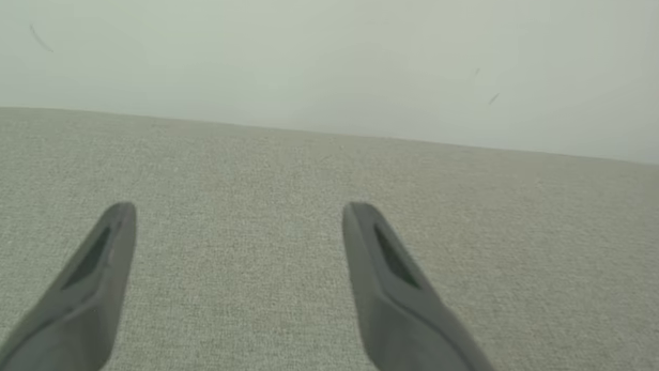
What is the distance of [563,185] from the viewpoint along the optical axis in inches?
19.06

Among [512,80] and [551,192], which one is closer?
[551,192]

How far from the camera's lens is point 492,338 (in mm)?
301

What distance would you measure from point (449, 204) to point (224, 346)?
0.706 feet

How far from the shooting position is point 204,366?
0.815ft

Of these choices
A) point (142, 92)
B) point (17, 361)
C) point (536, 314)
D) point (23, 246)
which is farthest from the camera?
point (142, 92)

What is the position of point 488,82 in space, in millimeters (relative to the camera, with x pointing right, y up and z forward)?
(193, 129, 689)

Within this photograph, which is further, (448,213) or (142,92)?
(142,92)

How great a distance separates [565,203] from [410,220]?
14.6 cm

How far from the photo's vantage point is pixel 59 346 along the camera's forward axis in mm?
69

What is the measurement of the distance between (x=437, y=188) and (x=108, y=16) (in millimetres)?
418

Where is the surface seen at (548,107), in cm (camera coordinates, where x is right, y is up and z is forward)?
(27.4, 10.1, 72.0)

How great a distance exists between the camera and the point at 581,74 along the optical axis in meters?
0.701

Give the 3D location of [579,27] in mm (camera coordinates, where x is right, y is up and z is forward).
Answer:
(292, 189, 668)

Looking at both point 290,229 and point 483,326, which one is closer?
point 483,326

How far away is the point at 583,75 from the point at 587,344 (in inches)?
18.93

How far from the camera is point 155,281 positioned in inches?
11.14

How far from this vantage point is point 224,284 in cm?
29.2

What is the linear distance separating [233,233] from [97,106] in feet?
1.302

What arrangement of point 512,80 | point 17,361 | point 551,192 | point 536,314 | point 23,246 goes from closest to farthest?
point 17,361 → point 23,246 → point 536,314 → point 551,192 → point 512,80

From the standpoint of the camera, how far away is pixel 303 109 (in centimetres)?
67.0

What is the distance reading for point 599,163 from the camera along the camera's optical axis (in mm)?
558

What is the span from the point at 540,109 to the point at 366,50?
0.805 feet
